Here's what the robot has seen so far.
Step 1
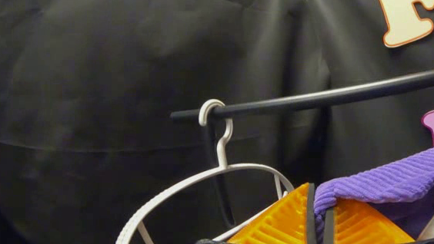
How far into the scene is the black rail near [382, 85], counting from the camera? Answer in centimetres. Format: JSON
{"value_cm": 18.0}
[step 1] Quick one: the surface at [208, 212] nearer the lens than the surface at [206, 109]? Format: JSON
{"value": false}
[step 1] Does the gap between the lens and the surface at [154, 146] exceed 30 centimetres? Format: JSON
{"value": true}
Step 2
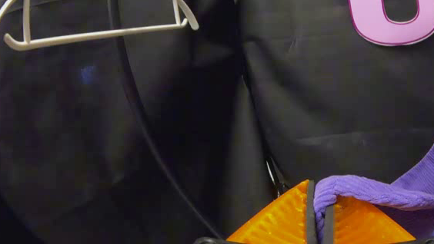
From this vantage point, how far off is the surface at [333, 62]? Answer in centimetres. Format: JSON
{"value_cm": 57.0}
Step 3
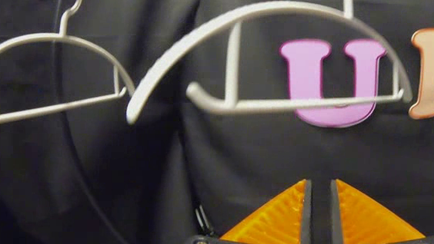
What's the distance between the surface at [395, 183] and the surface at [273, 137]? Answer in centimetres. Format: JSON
{"value_cm": 39.5}
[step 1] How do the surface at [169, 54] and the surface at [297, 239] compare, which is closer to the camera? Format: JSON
{"value": "surface at [297, 239]"}
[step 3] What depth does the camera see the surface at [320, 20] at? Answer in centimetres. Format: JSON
{"value_cm": 59.0}
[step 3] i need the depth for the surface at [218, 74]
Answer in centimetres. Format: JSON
{"value_cm": 73.9}
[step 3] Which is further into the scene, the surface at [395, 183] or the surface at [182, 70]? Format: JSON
{"value": "surface at [182, 70]"}
